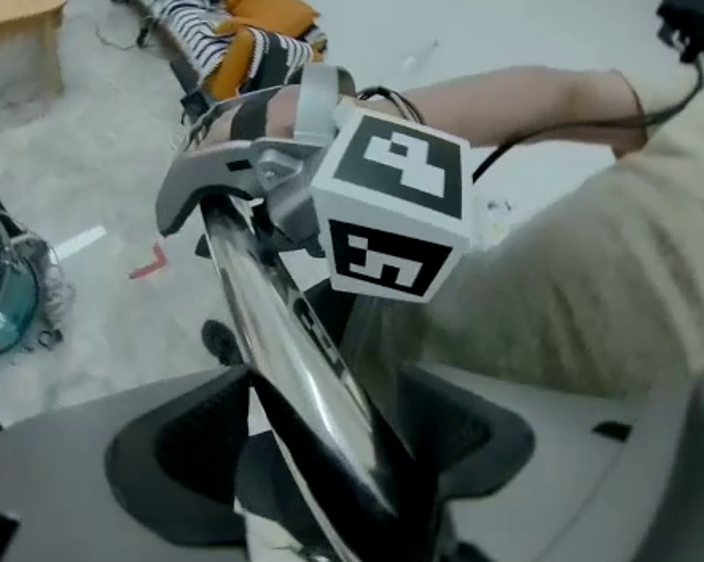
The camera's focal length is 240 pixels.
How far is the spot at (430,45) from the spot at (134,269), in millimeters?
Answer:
Roughly 1824mm in a straight line.
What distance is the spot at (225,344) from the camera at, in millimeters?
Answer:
It's about 827mm away.
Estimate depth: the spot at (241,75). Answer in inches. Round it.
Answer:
34in, roughly.
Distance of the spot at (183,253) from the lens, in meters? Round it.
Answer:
Around 0.80m.
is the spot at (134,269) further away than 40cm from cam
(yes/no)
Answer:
yes
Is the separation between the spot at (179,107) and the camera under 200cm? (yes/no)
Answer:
yes
